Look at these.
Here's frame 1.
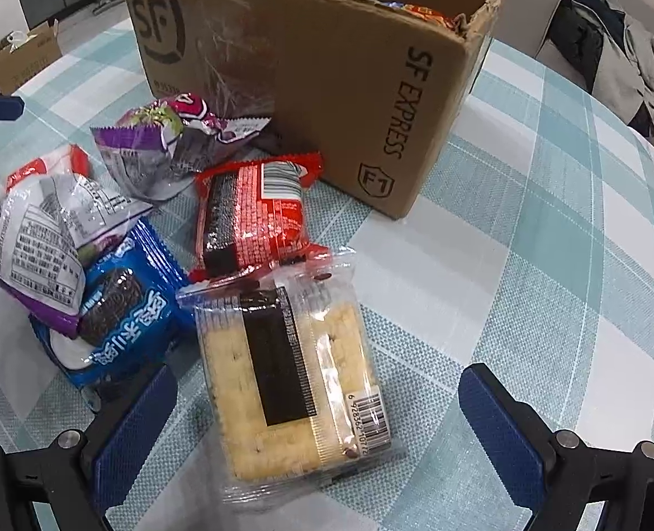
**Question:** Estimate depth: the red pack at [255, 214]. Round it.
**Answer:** 15 cm.

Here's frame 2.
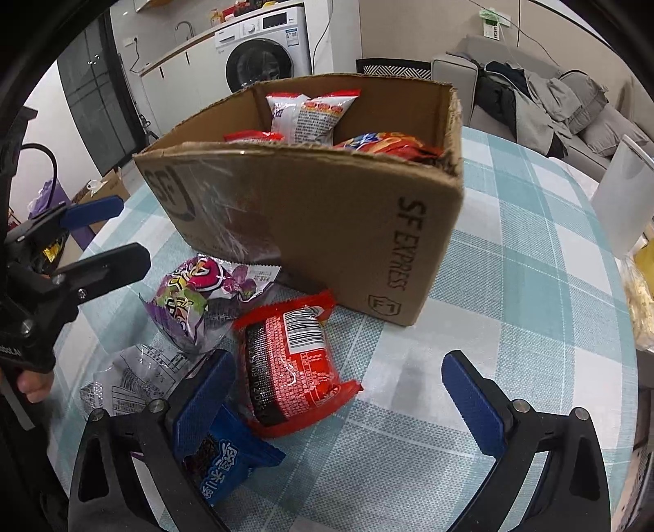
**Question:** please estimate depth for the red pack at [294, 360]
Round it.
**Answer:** 12 cm.

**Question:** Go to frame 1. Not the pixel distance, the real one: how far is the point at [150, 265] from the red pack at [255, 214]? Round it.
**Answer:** 6 cm.

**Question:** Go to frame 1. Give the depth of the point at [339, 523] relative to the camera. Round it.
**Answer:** 12 cm.

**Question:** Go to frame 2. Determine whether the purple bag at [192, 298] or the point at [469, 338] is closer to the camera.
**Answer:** The purple bag at [192, 298].

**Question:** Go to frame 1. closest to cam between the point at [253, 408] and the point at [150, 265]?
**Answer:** The point at [253, 408].

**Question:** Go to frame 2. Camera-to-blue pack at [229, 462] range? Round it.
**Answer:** 10 cm.

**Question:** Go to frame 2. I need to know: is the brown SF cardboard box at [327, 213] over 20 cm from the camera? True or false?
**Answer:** False.

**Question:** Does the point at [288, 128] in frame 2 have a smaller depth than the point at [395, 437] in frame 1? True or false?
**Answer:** False.

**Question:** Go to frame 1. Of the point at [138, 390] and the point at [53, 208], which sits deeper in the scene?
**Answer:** The point at [53, 208].

